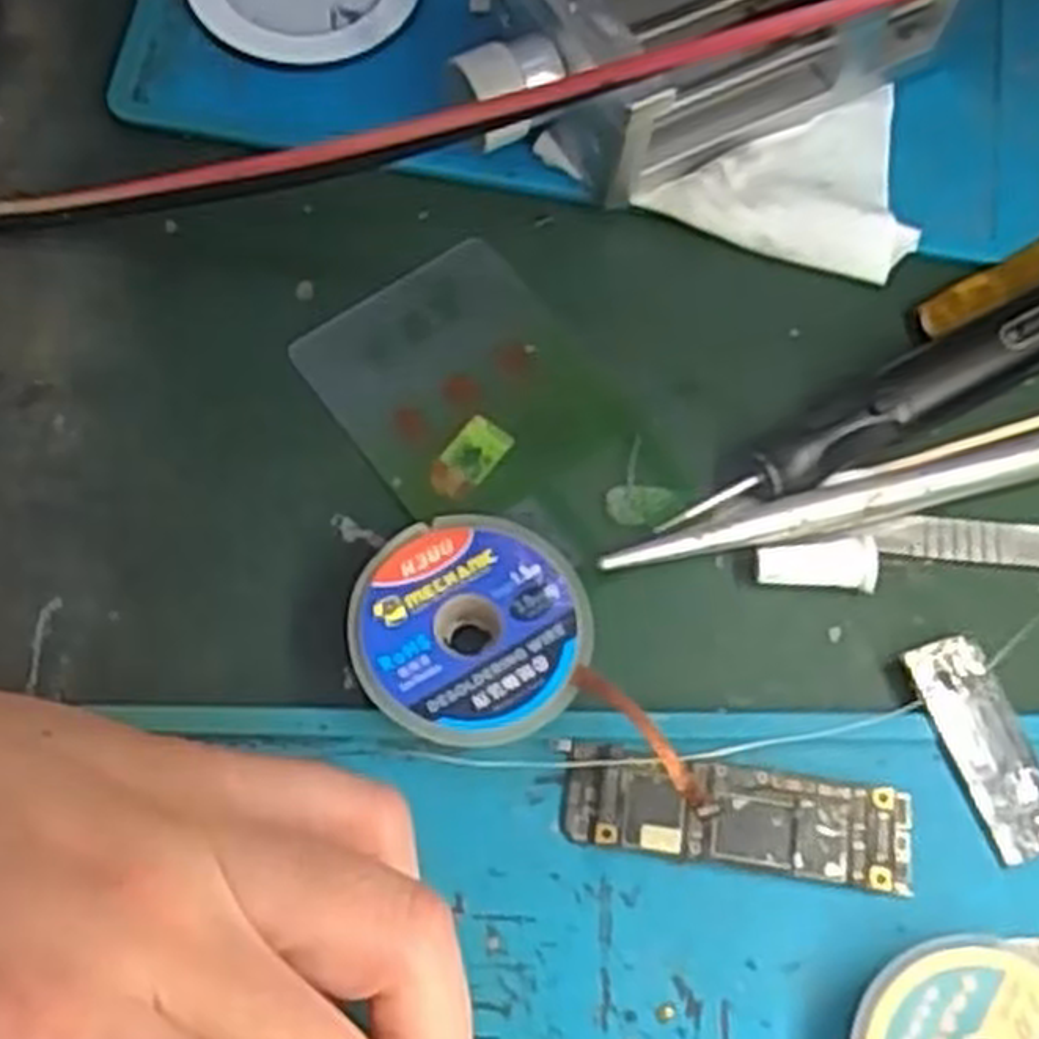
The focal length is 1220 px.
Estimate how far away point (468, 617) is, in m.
0.23
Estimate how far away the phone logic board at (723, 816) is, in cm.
22.9
